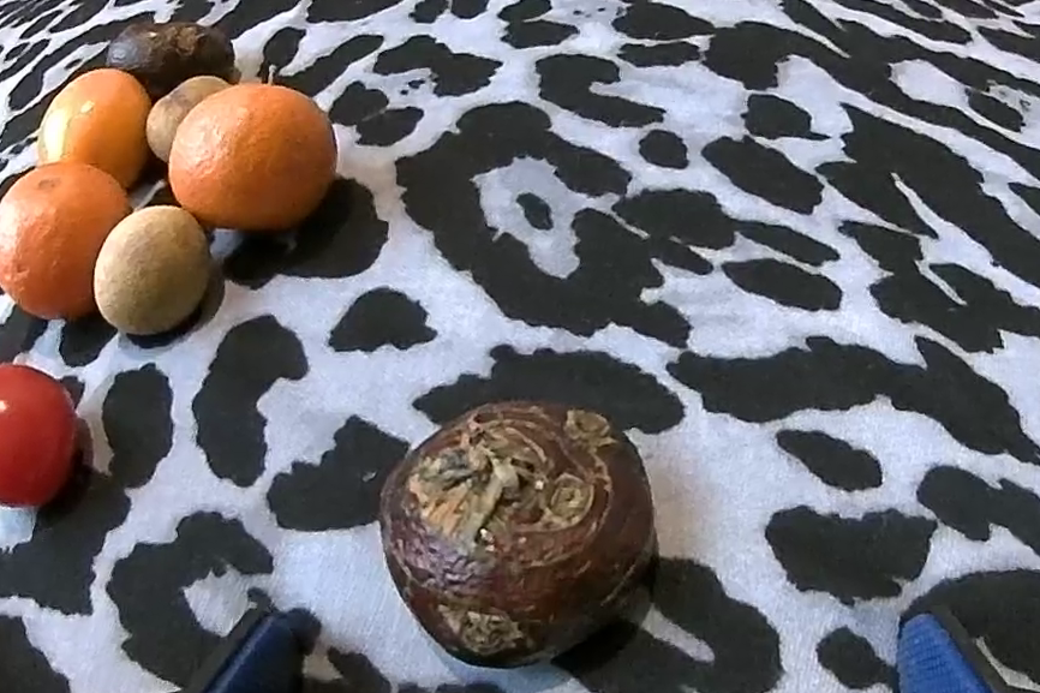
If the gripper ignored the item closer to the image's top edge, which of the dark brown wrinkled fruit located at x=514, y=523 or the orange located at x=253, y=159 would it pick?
the dark brown wrinkled fruit
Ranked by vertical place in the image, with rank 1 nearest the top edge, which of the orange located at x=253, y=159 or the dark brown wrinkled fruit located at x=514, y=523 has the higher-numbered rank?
the dark brown wrinkled fruit
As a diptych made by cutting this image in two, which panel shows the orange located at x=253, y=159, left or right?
left
